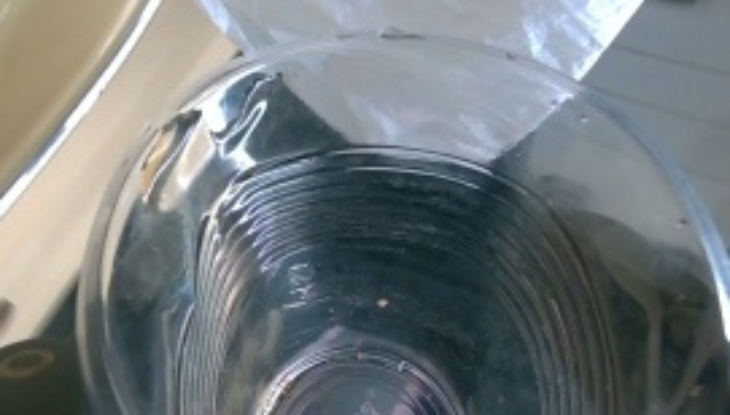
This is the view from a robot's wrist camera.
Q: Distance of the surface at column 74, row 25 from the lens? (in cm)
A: 12.8
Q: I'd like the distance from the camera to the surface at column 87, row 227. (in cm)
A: 44.6
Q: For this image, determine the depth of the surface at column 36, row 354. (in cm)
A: 7.0
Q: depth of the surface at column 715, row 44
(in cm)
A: 38.8
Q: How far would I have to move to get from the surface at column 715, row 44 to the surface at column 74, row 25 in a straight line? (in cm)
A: 39.5
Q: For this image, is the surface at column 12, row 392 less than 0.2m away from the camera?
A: Yes
